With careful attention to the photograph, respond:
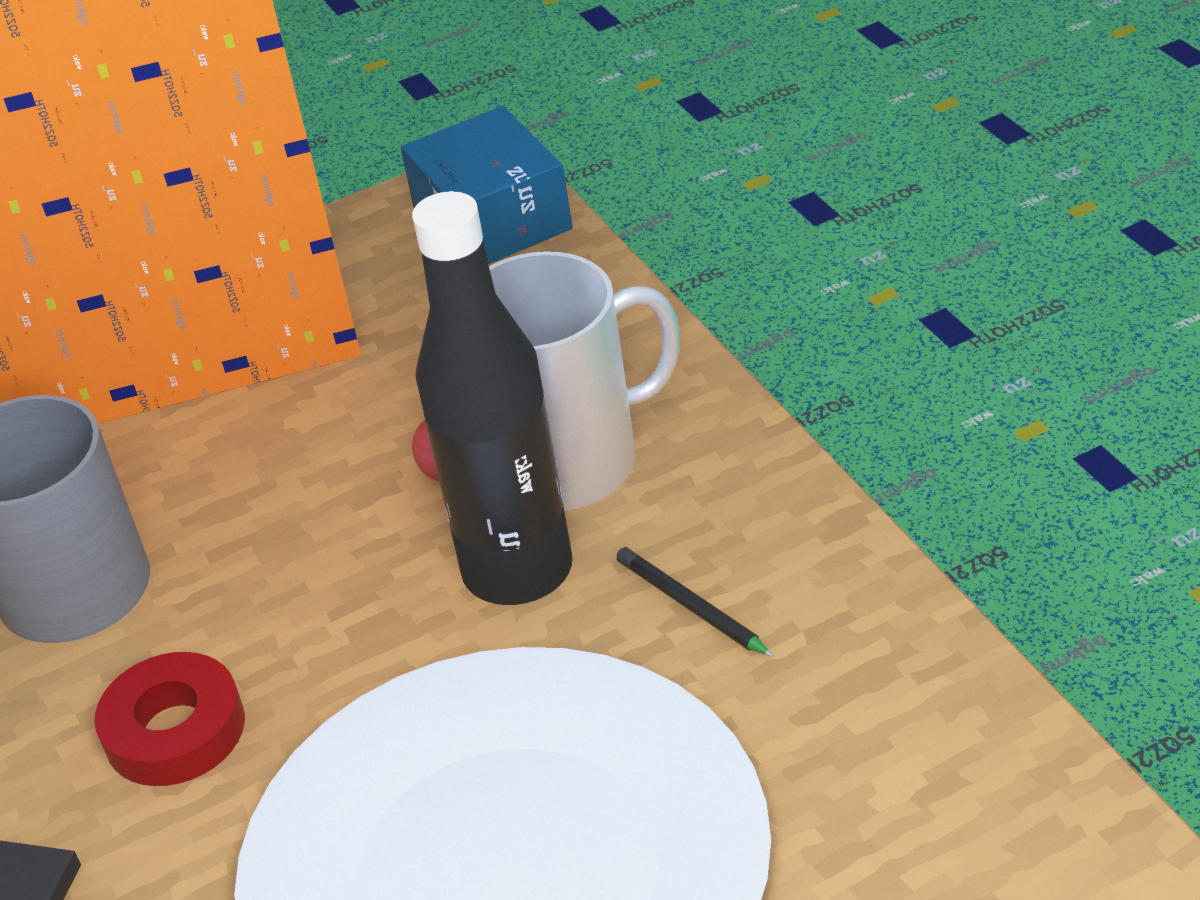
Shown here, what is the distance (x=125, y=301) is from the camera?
3.887 ft

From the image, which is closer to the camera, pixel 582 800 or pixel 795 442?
pixel 582 800

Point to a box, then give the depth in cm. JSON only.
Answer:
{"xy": [494, 178], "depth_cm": 128.6}

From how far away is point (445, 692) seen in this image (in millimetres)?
1026

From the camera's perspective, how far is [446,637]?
107.4 cm

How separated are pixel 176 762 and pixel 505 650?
169 millimetres

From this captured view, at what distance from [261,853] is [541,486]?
8.89 inches

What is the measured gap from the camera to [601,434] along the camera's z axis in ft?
3.642

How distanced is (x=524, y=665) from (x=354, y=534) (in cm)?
15.8

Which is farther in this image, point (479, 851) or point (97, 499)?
point (97, 499)

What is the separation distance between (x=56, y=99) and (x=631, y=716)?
0.443 meters

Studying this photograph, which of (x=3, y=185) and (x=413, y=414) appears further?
(x=413, y=414)

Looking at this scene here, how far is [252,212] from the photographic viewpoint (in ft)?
3.836

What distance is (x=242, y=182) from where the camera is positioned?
3.790ft

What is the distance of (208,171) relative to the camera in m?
1.145

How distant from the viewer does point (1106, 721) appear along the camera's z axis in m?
1.890

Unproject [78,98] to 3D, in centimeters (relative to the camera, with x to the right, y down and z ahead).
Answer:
(-27.4, -18.5, 109.7)

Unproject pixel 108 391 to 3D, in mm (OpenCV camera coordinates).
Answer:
(-288, -34, 1221)
